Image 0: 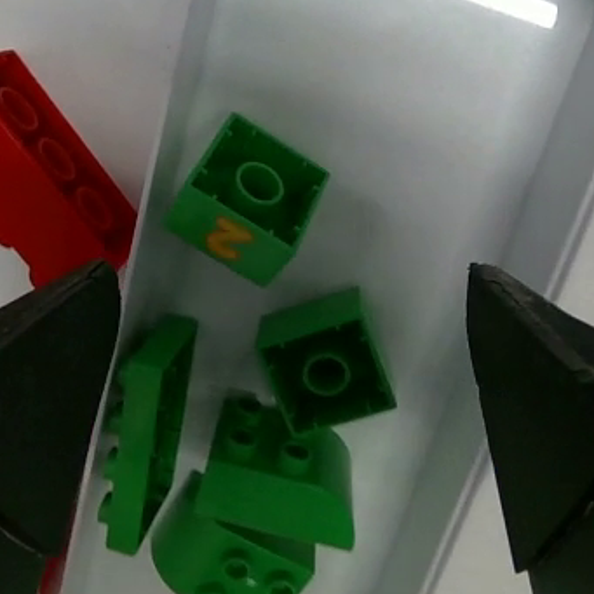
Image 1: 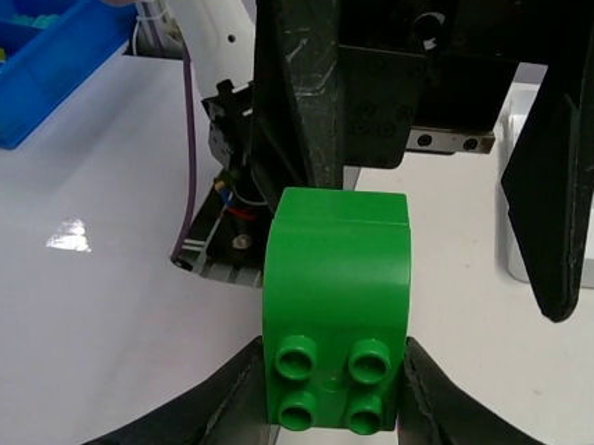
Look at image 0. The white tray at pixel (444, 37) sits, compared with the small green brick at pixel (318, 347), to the right in the photo.
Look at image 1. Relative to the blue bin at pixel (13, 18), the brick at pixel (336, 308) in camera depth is closer.
